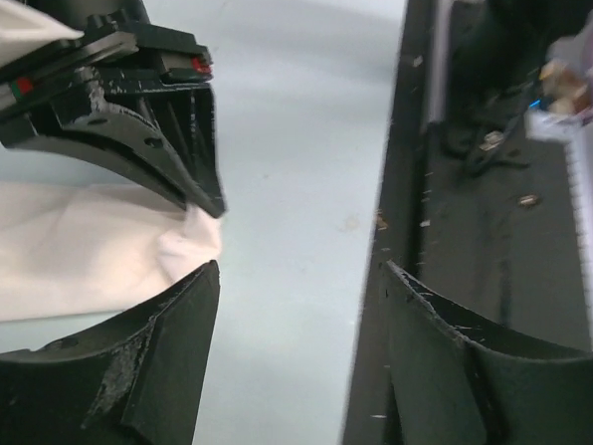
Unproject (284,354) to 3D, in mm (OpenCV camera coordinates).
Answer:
(-8, 81, 237)

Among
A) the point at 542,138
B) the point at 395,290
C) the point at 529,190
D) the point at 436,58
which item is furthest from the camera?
the point at 436,58

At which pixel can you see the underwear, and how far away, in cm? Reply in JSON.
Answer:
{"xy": [71, 244], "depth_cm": 25.7}

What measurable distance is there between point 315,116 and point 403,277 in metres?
0.23

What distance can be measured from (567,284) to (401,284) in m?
0.21

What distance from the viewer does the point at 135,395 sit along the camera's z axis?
78 mm

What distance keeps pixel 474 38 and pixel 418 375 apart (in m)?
0.31

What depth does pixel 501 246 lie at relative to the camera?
0.903 feet

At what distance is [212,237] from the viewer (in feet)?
0.83

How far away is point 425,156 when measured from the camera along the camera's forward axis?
0.32m

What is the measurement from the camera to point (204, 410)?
0.22 m

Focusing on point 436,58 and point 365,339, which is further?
point 436,58

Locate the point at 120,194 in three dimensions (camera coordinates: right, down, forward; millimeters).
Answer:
(-125, -20, 277)

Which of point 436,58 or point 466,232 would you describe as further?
point 436,58

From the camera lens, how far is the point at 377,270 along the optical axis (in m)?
0.28

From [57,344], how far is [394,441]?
20.9 centimetres

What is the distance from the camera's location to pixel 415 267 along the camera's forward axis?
0.27 m

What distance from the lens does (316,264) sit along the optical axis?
10.44 inches
